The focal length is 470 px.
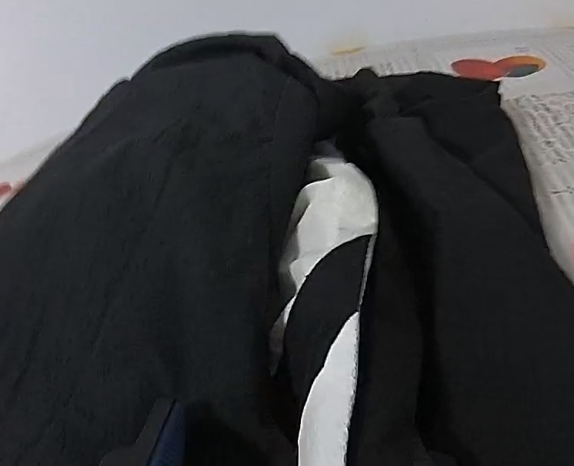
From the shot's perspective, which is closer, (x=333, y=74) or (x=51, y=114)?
(x=333, y=74)

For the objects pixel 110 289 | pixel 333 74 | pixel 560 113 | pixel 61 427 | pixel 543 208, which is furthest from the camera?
pixel 333 74

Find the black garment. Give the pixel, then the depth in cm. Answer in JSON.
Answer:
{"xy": [147, 258], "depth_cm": 14.3}

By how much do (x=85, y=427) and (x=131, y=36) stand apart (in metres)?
0.43

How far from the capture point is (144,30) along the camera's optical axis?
44.2 cm

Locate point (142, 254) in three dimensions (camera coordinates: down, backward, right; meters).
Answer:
(0.006, -0.144, -0.045)

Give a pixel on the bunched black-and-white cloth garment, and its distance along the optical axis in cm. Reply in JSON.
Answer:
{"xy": [192, 267], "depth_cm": 13.7}

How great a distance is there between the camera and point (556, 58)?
0.36m

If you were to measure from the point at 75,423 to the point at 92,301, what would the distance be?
4.0cm

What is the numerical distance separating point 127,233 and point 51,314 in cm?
3.7

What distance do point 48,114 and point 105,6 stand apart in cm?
14.6

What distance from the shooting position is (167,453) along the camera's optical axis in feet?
0.29

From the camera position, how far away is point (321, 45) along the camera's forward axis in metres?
0.46

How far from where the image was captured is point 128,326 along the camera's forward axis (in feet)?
0.42

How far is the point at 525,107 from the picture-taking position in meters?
0.31

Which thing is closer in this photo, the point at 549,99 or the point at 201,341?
the point at 201,341

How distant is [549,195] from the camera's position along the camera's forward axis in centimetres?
23.0

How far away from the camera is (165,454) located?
0.09 meters

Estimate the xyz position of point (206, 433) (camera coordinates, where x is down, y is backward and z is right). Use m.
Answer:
(0.047, -0.103, -0.019)
